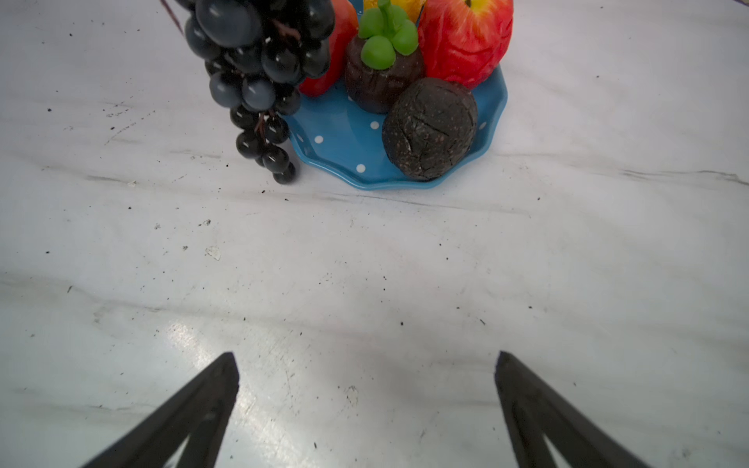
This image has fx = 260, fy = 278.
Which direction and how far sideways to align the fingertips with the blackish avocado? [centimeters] right: 3.6 cm
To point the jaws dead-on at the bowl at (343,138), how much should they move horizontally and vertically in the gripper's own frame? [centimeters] left: 2.0 cm / up: 5.0 cm
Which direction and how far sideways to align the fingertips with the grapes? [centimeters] left: 5.5 cm
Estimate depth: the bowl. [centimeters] 21.8 cm
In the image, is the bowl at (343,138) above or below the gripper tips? above
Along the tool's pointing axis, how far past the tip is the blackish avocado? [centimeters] 10.2 cm
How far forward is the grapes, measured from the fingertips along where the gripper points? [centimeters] 9.0 cm
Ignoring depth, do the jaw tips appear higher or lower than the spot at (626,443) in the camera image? higher
